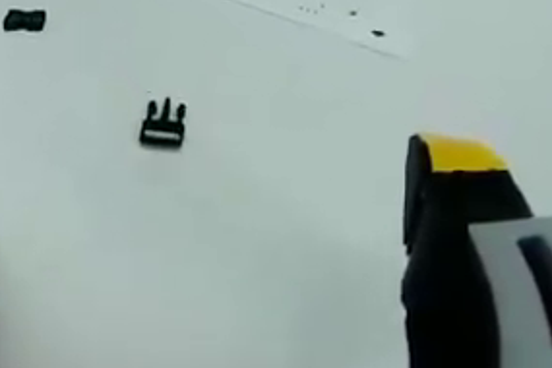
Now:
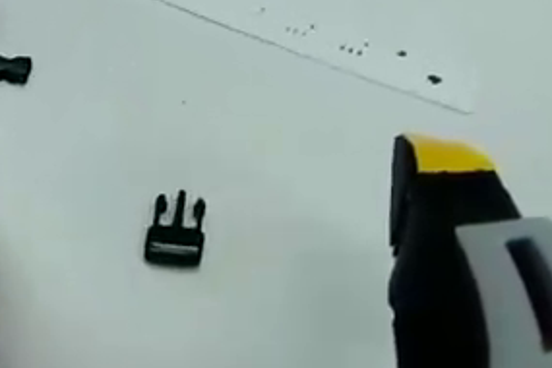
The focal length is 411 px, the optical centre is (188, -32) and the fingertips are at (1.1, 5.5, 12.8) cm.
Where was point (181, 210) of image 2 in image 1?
[167, 110]
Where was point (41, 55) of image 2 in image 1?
[51, 10]
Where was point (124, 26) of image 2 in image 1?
out of view
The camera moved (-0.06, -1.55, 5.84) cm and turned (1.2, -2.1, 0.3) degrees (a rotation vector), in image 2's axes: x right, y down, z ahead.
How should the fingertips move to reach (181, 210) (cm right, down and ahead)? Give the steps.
Match in image 1: (167, 110)
Lens distortion: too large to triangulate
Depth ≈ 13.3 cm
Right of the camera ≈ -0.3 cm
Down from the camera ≈ 9.0 cm
Offset = (right, down, depth) − fingertips = (-0.3, 9.0, 13.3) − (1.1, 5.5, 12.8) = (-1.4, 3.5, 0.5) cm
Would the fingertips close on that exact spot? no
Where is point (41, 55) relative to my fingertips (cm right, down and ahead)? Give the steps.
Match in image 1: (51, 10)
Lens distortion: too large to triangulate
Depth ≈ 24.0 cm
Right of the camera ≈ -9.2 cm
Down from the camera ≈ 5.4 cm
Offset = (right, down, depth) − fingertips = (-9.2, 5.4, 24.0) − (1.1, 5.5, 12.8) = (-10.3, -0.1, 11.2) cm
Would the fingertips close on that exact spot? no
